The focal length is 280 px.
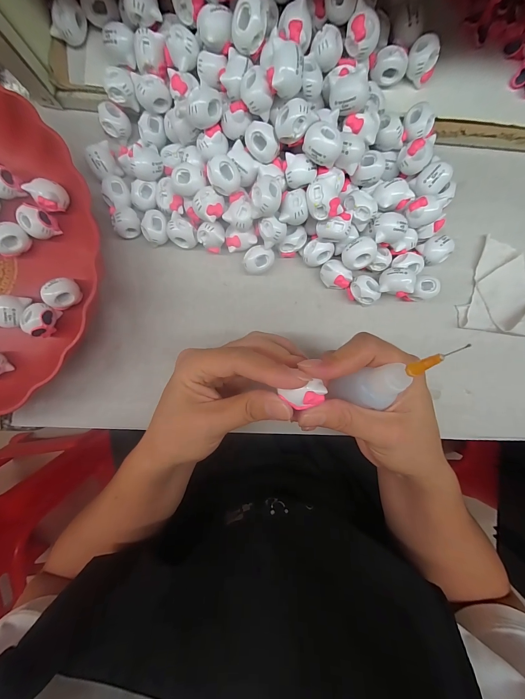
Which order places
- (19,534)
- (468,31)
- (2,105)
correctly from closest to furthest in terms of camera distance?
(2,105) < (468,31) < (19,534)

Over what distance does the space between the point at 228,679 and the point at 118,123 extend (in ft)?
1.184

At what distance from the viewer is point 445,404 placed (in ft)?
0.804

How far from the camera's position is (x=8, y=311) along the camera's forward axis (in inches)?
8.30

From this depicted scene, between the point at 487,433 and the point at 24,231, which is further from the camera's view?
the point at 487,433

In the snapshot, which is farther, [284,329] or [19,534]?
[19,534]

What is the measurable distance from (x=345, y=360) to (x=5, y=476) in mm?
1274

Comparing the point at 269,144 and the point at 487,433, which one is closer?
the point at 269,144

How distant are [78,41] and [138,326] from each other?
212 mm

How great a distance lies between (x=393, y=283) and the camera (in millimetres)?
215

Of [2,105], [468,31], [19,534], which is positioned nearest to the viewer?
[2,105]

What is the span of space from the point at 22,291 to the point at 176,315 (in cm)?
12.7

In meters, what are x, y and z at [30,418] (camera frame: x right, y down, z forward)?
(-0.196, 0.058, 0.237)

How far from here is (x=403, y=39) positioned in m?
0.208

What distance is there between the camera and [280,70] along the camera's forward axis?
16.9 centimetres

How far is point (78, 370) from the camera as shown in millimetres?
236

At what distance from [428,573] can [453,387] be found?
154 mm

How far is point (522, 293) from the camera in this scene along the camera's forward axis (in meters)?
0.235

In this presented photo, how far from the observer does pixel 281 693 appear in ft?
0.459

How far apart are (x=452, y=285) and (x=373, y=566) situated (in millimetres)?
241

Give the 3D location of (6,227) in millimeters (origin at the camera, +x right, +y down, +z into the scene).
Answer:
(-191, -91, 209)

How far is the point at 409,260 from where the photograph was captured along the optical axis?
0.222 meters

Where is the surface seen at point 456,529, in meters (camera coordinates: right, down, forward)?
(0.144, 0.134, 0.208)
